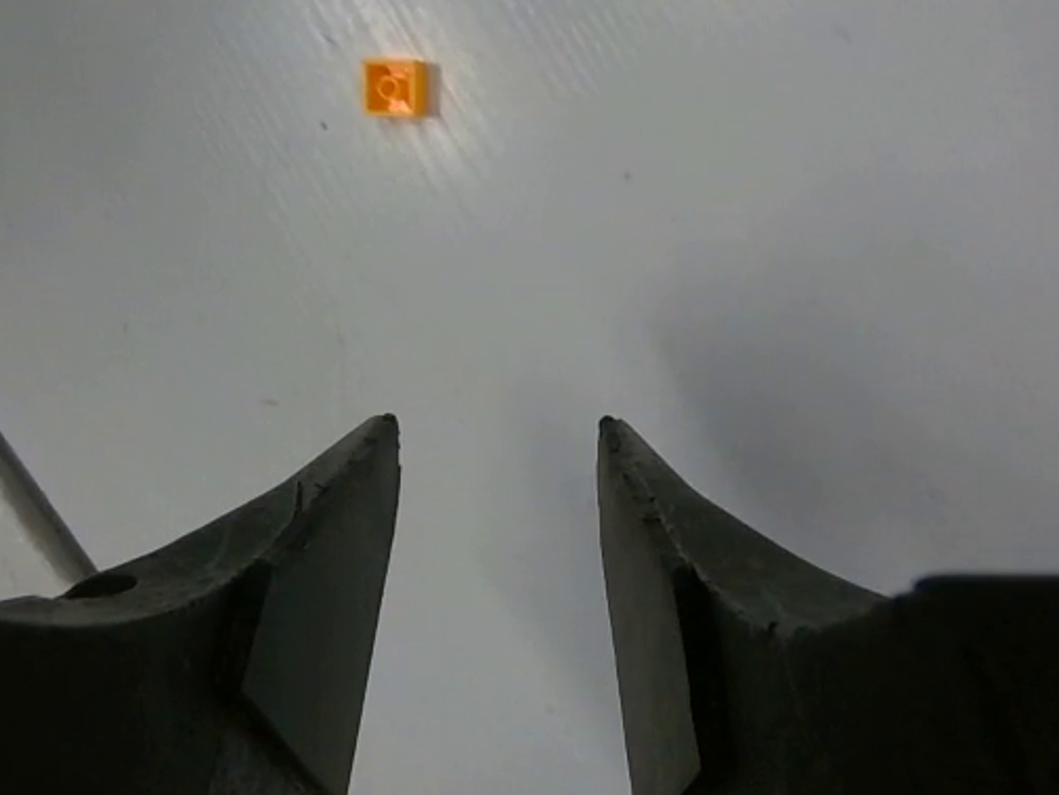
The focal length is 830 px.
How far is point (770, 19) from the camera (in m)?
0.218
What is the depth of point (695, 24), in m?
0.222
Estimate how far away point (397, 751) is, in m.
0.310
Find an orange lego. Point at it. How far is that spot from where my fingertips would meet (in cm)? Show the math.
Where the fingertips would meet: at (494, 438), depth ≈ 14.9 cm
Orange lego: at (393, 82), depth ≈ 23.6 cm
Ahead = object depth − fingertip depth = 23.6 − 14.9 = 8.7 cm
Right of the fingertips ≈ -3.2 cm
Down from the fingertips ≈ -9.1 cm
Total distance = √(ahead² + right² + down²) = √(8.7² + (-3.2)² + (-9.1)²) = 13.0 cm
